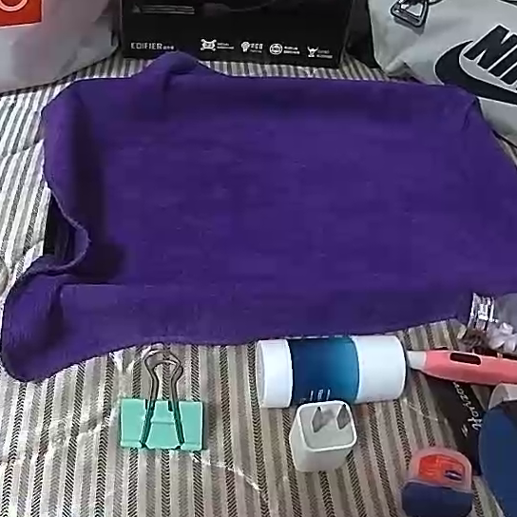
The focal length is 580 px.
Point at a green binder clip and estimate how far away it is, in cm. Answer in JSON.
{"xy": [162, 420], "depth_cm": 27.6}
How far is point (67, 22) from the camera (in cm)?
44.3
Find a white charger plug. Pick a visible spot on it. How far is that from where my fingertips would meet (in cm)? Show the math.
Where the fingertips would meet: pixel (236, 389), depth ≈ 13.1 cm
White charger plug: pixel (322, 436), depth ≈ 26.2 cm
Ahead = object depth - fingertip depth = 26.2 - 13.1 = 13.1 cm
Right of the fingertips ≈ 4.1 cm
Down from the fingertips ≈ 5.9 cm
Total distance = sqrt(ahead^2 + right^2 + down^2) = sqrt(13.1^2 + 4.1^2 + 5.9^2) = 14.9 cm
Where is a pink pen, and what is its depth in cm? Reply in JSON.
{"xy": [474, 365], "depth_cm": 29.6}
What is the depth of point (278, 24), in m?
0.505
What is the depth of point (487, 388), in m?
0.301
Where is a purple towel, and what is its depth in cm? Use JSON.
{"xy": [284, 197], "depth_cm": 40.5}
